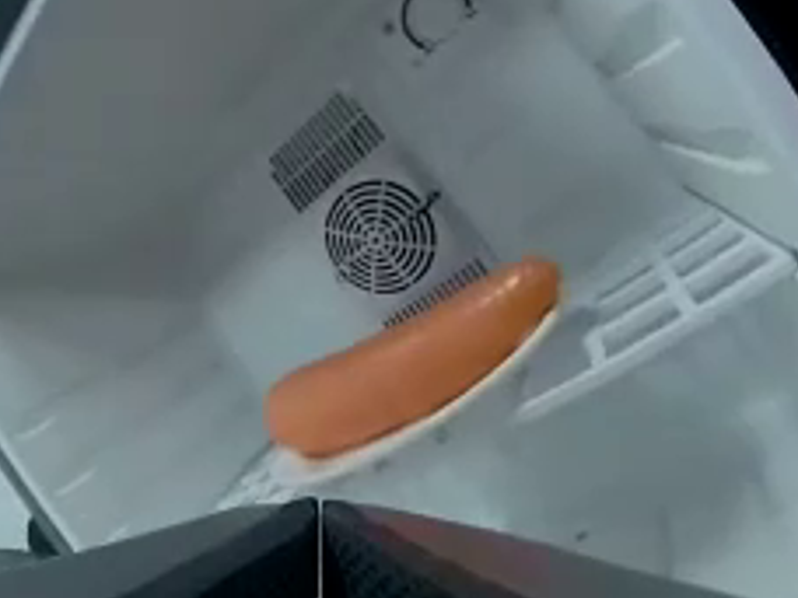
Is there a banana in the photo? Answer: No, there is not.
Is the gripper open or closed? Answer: The gripper is closed, as its fingers meet at the bottom of the view.
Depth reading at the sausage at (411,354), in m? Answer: Approximately 0.219 m
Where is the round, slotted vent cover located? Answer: The round vent cover is on the back wall of the white compartment.
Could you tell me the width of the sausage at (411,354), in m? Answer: Approximately 0.040 m
